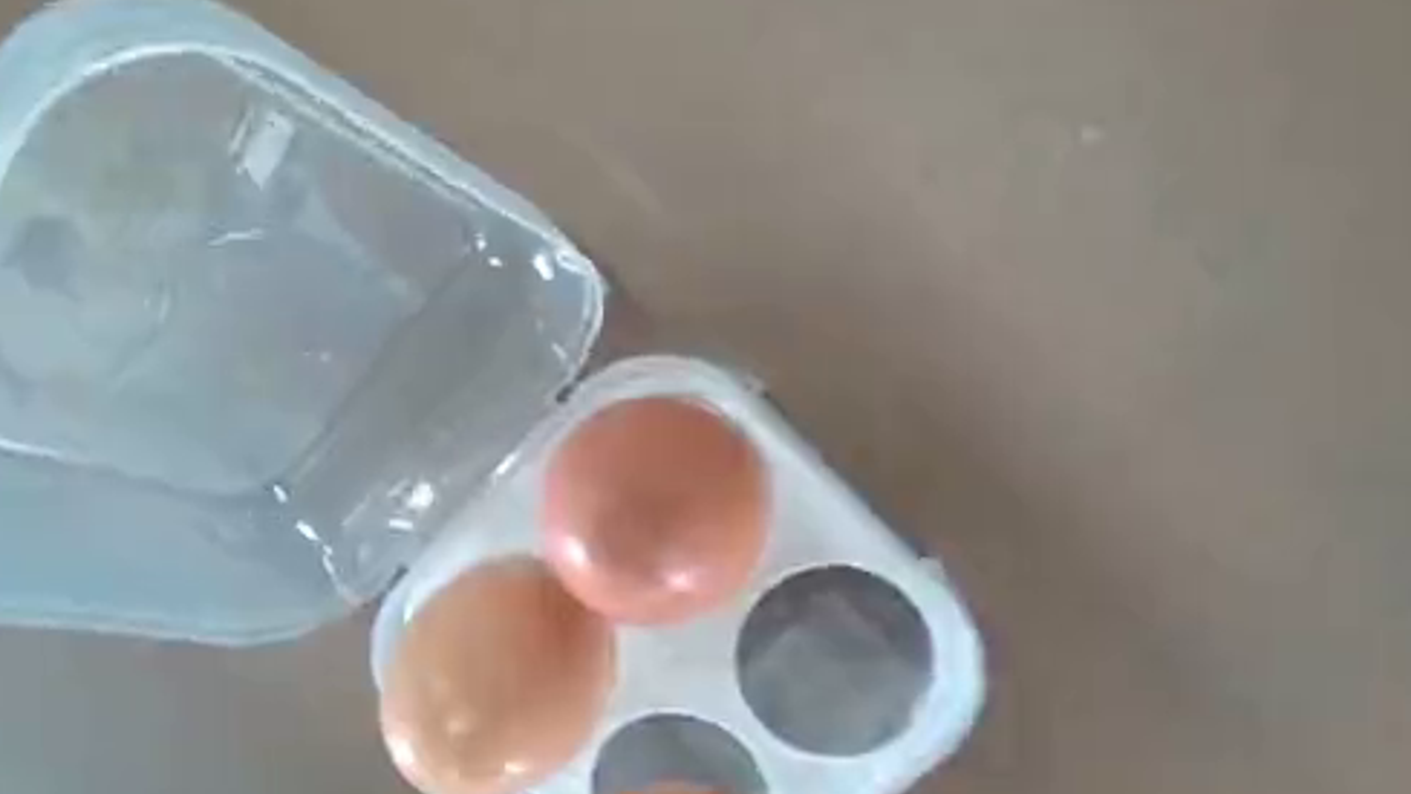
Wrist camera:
If the orange-brown oval egg at (656, 486) and the hinged lid swapped places, which way would the orange-brown oval egg at (656, 486) have to move across the image, right or left?
left

If this camera image were flipped horizontally once, which side of the hinged lid would the orange-brown oval egg at (656, 486) be on: right or left?
left

If you cropped rows off the top of the photo one at a time, which of the orange-brown oval egg at (656, 486) or the hinged lid would disappear first?
the hinged lid

